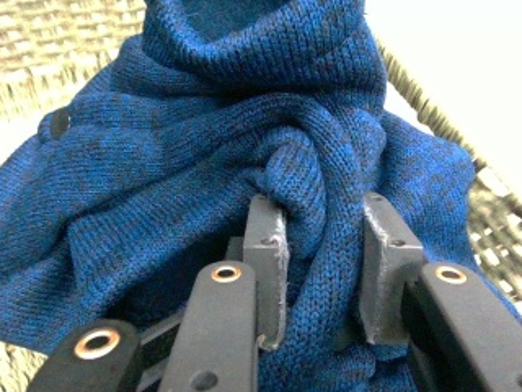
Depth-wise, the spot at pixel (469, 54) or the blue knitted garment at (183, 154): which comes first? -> the blue knitted garment at (183, 154)
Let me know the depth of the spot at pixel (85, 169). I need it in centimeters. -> about 11.2 cm
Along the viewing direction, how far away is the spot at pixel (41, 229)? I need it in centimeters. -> about 11.2 cm
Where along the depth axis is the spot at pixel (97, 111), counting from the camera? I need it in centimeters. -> about 12.7 cm
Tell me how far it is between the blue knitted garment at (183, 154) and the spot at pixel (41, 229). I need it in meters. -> about 0.049 m
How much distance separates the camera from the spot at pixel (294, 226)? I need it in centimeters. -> about 9.0 cm
